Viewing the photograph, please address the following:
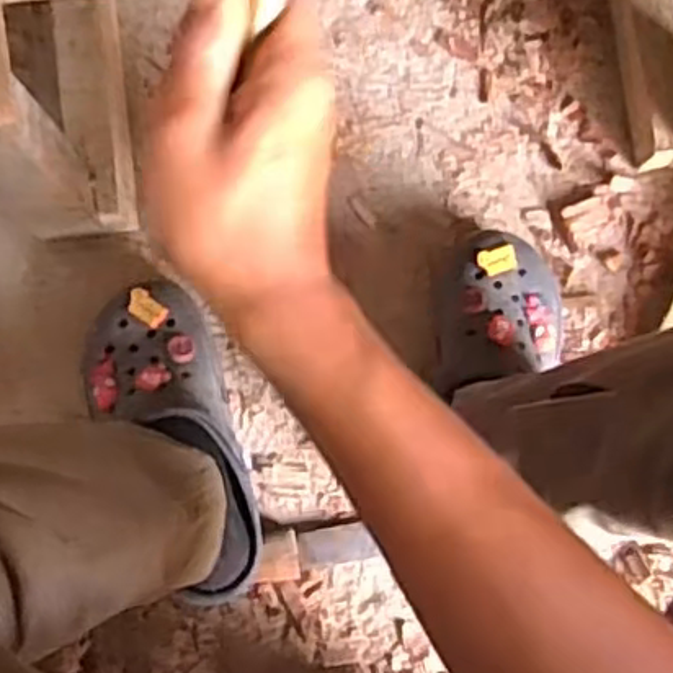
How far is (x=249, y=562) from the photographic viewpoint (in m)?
0.71

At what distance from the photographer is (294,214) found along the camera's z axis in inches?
14.41

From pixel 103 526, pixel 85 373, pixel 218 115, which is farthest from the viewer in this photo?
pixel 85 373

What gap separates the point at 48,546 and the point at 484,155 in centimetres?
51.2

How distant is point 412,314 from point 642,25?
29.5cm

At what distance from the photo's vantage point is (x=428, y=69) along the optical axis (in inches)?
32.77

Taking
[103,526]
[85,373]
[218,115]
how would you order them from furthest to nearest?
[85,373] → [103,526] → [218,115]

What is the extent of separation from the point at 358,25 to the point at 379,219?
0.550 feet

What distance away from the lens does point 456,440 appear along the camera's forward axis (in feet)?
1.15

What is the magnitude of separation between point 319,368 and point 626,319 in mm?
525

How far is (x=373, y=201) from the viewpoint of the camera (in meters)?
0.81

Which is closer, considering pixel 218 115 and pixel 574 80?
pixel 218 115

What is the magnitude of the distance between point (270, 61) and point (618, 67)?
0.54m

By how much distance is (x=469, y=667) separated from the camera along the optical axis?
345 millimetres

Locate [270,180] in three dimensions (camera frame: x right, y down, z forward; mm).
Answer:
(-23, -56, 357)

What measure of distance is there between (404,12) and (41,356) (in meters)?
0.42

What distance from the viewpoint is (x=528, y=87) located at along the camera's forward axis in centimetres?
82.9

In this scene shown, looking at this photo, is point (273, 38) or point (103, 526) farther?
point (103, 526)

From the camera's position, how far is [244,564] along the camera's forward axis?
0.71m

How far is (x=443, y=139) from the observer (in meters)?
0.82

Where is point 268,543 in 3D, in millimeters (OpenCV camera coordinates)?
(-53, 165, 759)

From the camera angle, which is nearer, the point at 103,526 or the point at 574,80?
the point at 103,526

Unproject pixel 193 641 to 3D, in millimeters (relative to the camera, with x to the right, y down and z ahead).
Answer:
(-115, 247, 769)
